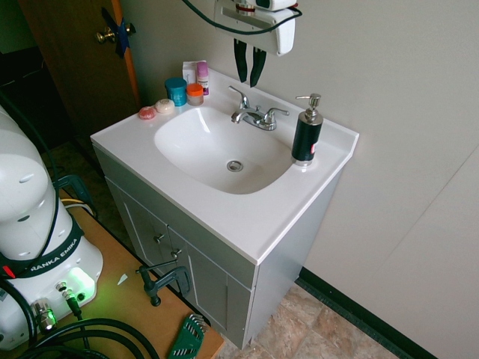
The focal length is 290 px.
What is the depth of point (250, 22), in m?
0.570
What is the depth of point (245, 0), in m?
0.526
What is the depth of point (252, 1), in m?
0.520
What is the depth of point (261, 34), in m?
0.563
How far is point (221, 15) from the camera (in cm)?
61.8
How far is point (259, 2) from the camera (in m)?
0.513
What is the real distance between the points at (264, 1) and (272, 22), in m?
0.038
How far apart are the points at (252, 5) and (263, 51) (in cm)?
9.3
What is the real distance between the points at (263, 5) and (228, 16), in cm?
11.8
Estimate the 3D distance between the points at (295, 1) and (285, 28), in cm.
4.8
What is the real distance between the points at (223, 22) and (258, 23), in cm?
10.1
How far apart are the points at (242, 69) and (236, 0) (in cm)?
15.3
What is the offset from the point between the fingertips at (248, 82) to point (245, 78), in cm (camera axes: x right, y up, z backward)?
-0.7, 1.1, -0.6
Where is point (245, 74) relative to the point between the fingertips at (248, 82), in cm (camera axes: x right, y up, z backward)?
-0.7, 1.8, 0.2
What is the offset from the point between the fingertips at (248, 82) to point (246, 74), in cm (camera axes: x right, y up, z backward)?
-0.3, 2.0, -0.1
